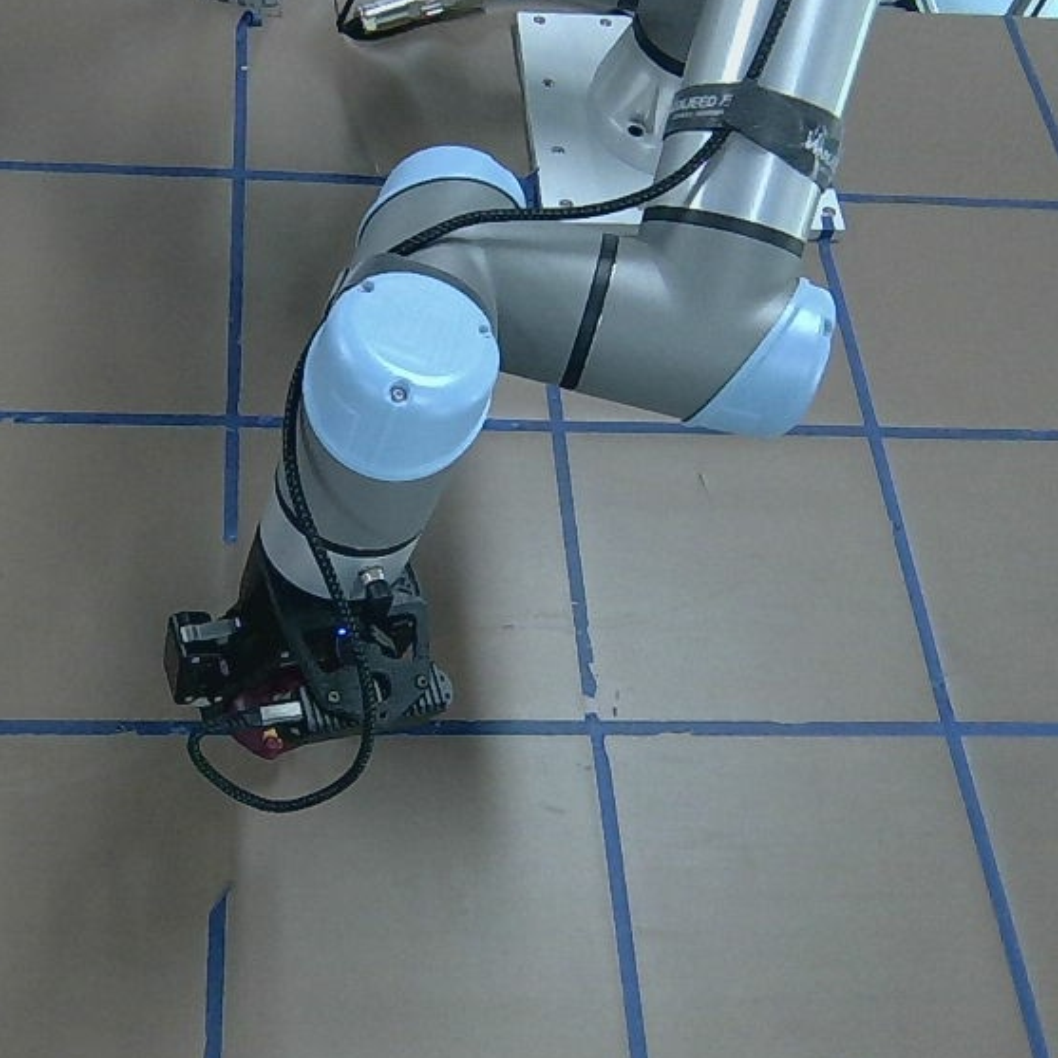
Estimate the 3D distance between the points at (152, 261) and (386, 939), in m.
0.55
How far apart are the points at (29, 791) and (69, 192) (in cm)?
50.3
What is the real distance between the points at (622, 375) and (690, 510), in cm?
36.9
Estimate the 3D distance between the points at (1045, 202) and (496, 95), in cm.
47.1
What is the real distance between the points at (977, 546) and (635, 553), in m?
0.25
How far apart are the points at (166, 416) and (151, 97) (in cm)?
33.5
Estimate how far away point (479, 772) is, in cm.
84.4
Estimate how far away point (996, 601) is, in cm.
92.5
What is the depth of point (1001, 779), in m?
0.86
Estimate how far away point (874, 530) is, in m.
0.95
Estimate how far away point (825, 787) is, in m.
0.85
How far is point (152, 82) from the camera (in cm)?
114.4
